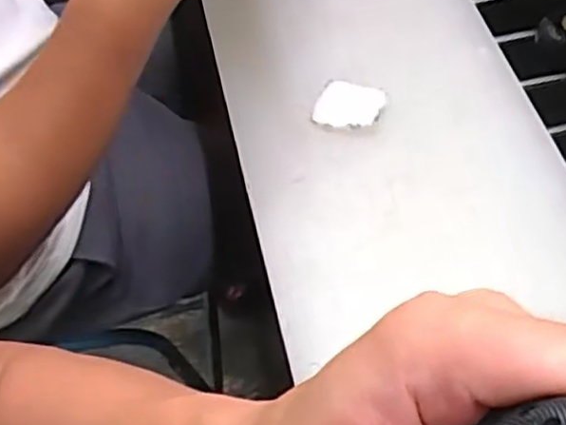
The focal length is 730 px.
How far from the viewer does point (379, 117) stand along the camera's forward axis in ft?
1.882

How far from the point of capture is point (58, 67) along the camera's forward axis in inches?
19.72

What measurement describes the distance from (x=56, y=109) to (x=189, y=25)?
503mm

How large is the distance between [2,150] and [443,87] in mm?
355

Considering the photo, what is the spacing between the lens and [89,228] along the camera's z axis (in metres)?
0.676

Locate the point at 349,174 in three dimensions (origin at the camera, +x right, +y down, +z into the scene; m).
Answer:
(0.051, -0.029, 0.549)

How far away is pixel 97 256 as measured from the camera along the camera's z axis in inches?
27.10

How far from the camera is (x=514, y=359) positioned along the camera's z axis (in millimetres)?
159

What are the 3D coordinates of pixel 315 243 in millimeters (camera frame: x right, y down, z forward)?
(25, 22, 525)

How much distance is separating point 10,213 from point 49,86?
88 mm

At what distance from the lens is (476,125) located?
2.009ft

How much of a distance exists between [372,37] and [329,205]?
210 millimetres

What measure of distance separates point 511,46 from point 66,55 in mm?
420

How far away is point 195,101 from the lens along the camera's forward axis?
1131 mm

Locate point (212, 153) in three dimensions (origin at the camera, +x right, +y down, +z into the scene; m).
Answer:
(-0.075, -0.065, 0.810)

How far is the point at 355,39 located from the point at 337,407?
20.88 inches

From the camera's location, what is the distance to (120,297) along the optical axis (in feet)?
2.486

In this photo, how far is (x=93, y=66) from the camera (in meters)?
0.486
